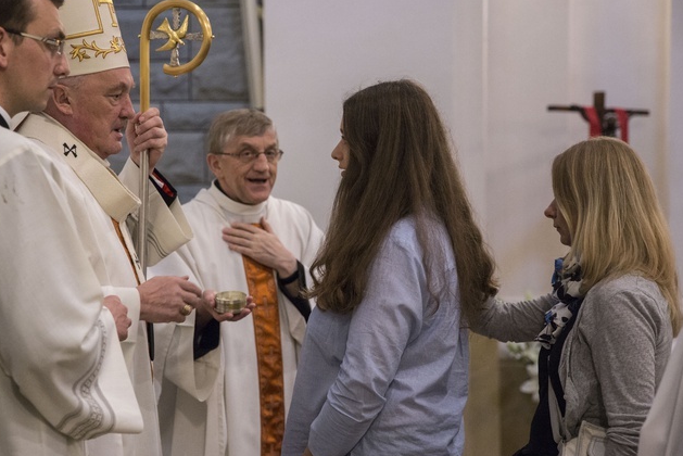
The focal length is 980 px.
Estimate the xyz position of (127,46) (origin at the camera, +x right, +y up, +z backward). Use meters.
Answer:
(-1.05, 0.90, -4.82)

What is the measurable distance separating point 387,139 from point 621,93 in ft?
10.0

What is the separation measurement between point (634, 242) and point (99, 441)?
1.28 metres

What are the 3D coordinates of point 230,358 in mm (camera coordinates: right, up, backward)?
(-381, -450, -3362)

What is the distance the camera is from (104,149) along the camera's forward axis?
2.74m

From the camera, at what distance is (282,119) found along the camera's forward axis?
4287mm

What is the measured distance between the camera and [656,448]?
1684 mm

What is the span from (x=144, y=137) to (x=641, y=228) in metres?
1.39

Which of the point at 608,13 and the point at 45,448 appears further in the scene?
the point at 608,13

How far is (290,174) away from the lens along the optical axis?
14.0 ft

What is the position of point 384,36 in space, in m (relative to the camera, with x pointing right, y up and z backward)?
(0.19, 0.83, -4.25)

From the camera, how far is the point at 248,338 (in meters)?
3.41

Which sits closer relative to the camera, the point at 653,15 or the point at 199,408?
the point at 199,408

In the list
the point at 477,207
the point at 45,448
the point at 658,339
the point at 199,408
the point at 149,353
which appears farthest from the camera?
the point at 477,207

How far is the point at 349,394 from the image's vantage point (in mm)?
2116

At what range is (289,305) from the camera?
347 cm

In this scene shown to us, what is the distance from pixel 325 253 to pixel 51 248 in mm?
711

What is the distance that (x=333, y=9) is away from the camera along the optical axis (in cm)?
427

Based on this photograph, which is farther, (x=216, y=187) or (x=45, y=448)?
(x=216, y=187)

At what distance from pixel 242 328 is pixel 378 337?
1376 mm

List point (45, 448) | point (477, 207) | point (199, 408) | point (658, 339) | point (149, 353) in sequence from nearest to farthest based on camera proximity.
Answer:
1. point (45, 448)
2. point (658, 339)
3. point (149, 353)
4. point (199, 408)
5. point (477, 207)

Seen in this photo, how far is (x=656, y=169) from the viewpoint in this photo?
4.89m

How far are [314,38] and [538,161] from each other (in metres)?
1.37
